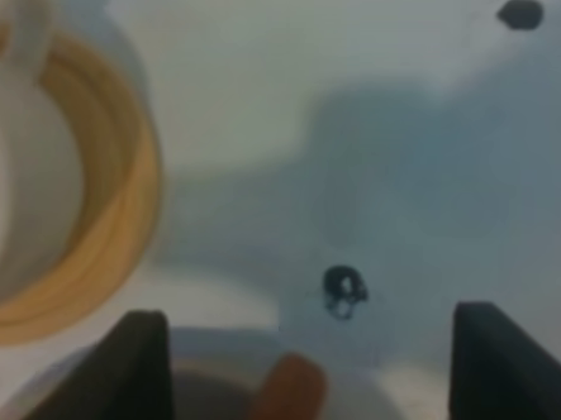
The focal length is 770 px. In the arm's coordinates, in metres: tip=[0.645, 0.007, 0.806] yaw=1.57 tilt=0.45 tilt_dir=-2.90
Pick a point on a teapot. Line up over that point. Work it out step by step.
Teapot: at (291, 401)
Spot straight below the gripper: (310, 291)
Gap right in the picture ≈ -0.004 m
Gap up in the picture ≈ -0.022 m
Picture right, in the arm's axes = (cos(yaw), sin(yaw)) = (cos(1.57), sin(1.57)) = (0.001, 1.000)
Picture up, in the arm's axes = (-sin(yaw), cos(yaw)) = (-1.000, 0.001)
Move = gap right × picture right + gap up × picture up = -0.004 × (0.001, 1.000) + (-0.022) × (-1.000, 0.001) = (0.022, -0.004) m
Target = tip + move = (0.645, 0.007) + (0.022, -0.004) = (0.667, 0.003) m
Distance to move = √(0.022² + (-0.004)²) = 0.022 m
Already lined up (within 0.02 m)? 0.022 ≥ 0.02, so no
